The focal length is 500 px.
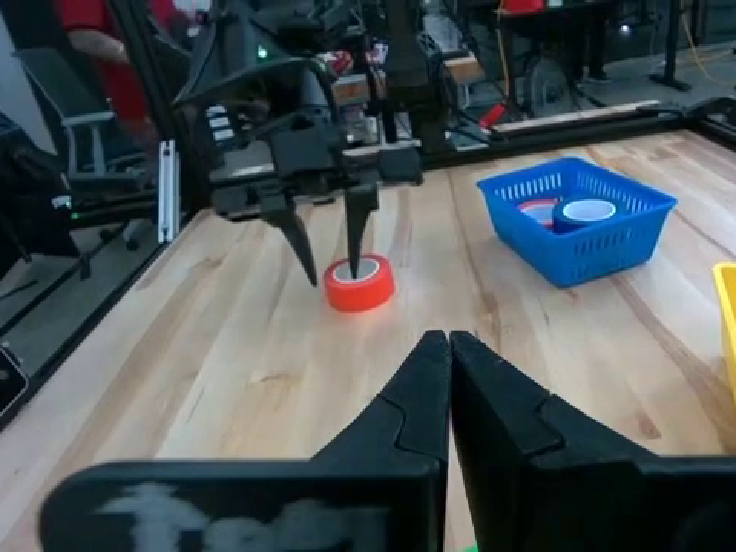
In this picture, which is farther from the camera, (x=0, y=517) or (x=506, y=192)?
(x=506, y=192)

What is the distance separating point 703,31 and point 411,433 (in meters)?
5.033

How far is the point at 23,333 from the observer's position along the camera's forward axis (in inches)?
96.97

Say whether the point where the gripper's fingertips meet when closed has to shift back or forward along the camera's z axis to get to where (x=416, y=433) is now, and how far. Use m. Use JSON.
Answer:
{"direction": "back", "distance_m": 0.044}

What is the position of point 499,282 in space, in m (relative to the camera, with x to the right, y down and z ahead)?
(0.116, 0.006, 0.433)

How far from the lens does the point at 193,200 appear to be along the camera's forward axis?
77.4 centimetres

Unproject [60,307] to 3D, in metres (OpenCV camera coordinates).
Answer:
(-1.537, 0.158, 2.637)

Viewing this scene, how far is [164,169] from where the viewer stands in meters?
0.742

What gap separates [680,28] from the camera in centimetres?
354.2

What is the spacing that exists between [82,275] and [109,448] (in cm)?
296.6

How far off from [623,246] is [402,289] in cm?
19.2

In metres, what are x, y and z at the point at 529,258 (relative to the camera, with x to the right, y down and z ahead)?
(0.148, -0.016, 0.446)

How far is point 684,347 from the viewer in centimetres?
31.8

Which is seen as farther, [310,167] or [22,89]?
[22,89]

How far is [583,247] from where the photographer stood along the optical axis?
1.265ft

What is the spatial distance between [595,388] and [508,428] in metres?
0.275

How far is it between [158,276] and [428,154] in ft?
1.295

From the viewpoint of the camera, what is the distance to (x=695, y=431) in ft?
0.860

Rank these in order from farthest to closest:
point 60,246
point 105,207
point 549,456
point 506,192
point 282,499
point 60,246, point 105,207, point 506,192, point 549,456, point 282,499

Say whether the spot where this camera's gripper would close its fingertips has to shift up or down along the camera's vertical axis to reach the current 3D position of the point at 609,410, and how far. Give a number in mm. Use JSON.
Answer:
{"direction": "down", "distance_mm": 62}

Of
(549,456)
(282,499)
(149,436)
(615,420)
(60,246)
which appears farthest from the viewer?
(60,246)

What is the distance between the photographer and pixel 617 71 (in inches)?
152.68

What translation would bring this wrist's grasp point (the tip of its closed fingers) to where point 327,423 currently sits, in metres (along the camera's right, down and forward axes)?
(-0.046, 0.079, 0.223)

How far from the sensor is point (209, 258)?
60.7cm

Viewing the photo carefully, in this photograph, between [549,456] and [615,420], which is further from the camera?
[615,420]

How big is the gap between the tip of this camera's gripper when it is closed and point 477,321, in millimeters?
293

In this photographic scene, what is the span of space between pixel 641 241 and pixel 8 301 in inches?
128.26
